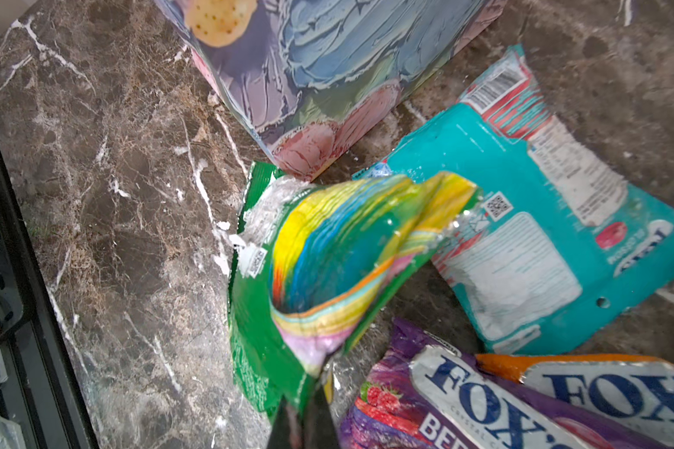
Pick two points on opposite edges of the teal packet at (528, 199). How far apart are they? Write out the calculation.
True size ≈ 15.1 cm
Edge pixels: (452, 107), (621, 312)
Size in the image = √((621 - 452)² + (312 - 107)²) = 266 px
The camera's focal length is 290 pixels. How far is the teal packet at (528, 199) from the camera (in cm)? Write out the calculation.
Depth = focal length × true size / size in the image = 290 × 15.1 / 266 = 16.5 cm
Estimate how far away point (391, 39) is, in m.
0.163
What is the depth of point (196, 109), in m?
0.281
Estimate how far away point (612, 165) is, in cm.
19.5
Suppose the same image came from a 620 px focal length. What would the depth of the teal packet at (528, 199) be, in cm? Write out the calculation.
Depth = focal length × true size / size in the image = 620 × 15.1 / 266 = 35.2 cm
